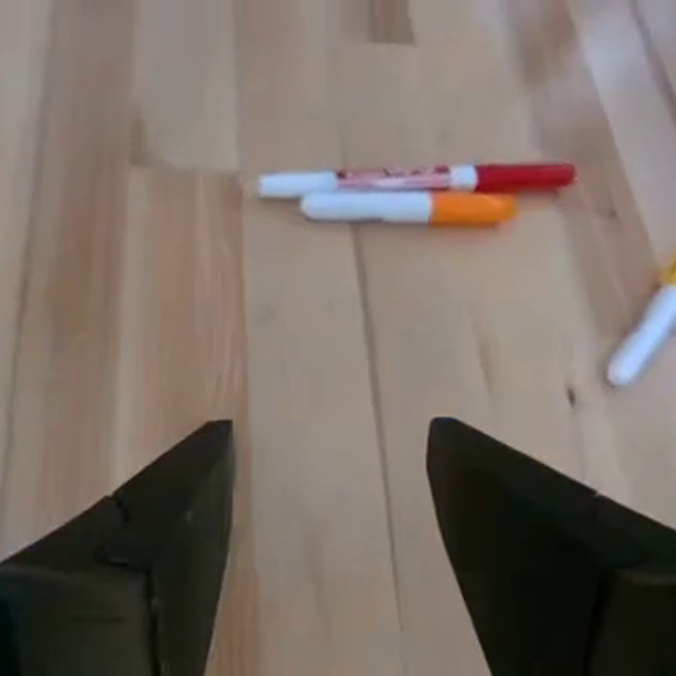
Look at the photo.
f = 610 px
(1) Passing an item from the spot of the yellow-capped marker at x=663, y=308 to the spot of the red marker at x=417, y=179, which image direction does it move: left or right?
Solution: left
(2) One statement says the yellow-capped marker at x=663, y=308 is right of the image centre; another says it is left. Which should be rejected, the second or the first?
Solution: the second
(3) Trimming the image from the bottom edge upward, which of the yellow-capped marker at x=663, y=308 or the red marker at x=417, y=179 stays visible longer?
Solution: the red marker
